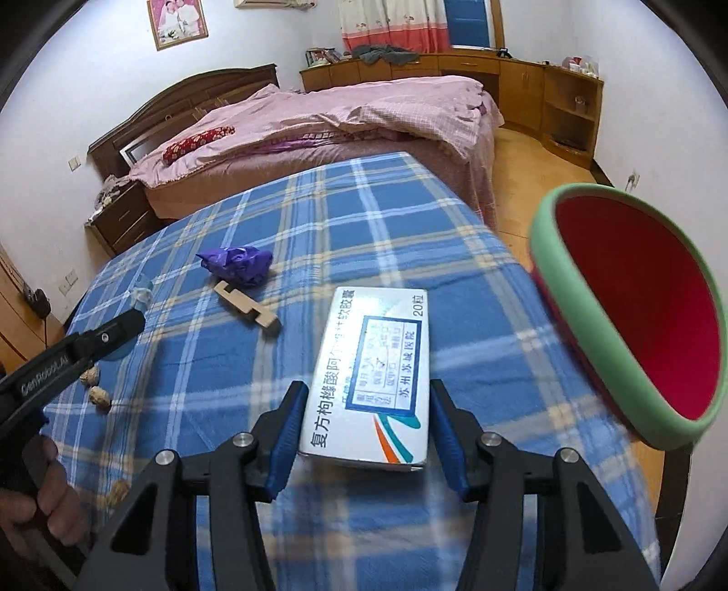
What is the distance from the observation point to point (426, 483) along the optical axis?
0.104 m

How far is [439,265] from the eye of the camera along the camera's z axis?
18.5 cm

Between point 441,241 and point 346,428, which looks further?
point 441,241

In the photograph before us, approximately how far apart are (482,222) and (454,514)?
0.680 feet

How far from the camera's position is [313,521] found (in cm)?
9.9

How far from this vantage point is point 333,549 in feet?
0.293

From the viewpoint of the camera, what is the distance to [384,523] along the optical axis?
9.5 centimetres

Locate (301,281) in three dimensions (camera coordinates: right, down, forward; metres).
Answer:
(-0.045, -0.025, 0.197)

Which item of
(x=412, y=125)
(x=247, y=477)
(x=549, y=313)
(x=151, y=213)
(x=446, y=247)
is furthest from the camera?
(x=151, y=213)

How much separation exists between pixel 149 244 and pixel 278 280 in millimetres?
298

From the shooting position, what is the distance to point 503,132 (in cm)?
198.4

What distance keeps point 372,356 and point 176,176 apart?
1551mm

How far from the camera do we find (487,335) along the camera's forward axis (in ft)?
0.475

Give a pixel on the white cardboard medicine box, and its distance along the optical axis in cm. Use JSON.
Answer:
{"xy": [371, 381], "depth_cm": 11.0}

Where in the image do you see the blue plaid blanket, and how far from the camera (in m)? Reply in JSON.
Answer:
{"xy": [319, 217], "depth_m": 0.252}

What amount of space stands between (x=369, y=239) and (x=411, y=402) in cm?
14.8

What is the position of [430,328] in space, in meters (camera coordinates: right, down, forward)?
(0.037, 0.007, 0.155)

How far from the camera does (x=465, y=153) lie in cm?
58.6

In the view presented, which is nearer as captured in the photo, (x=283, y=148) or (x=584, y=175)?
(x=283, y=148)
